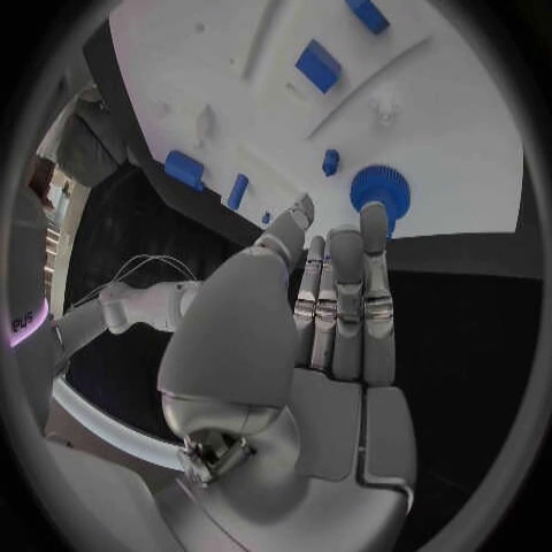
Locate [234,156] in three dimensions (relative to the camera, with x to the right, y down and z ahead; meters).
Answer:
(-0.056, -0.120, 0.169)

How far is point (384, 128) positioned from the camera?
75 millimetres

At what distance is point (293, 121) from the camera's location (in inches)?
4.02

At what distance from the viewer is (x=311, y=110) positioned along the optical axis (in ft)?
0.286

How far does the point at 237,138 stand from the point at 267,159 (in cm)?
3.9

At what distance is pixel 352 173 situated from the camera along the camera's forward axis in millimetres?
126

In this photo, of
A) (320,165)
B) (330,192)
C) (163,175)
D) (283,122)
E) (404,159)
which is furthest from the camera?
(163,175)

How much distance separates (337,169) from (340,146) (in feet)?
0.082

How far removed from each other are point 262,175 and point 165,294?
32.1 centimetres

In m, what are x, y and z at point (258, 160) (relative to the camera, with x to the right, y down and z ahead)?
(-0.023, -0.107, 0.159)

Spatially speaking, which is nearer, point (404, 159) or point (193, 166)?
point (404, 159)

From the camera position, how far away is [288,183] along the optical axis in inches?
7.01

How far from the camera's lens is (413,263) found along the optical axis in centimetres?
20.2

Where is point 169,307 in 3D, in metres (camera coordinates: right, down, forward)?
(-0.255, 0.061, 0.307)

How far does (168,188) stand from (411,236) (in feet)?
1.785

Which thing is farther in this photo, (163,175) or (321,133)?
(163,175)

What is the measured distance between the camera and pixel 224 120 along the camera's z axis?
120mm

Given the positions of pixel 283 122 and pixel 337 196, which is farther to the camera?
pixel 337 196

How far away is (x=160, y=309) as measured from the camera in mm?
302

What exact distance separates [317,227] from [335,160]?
0.452ft

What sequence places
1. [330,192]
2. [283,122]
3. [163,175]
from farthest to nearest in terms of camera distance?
1. [163,175]
2. [330,192]
3. [283,122]

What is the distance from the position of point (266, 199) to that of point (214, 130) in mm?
105

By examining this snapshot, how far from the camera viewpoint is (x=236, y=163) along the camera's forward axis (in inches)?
6.60
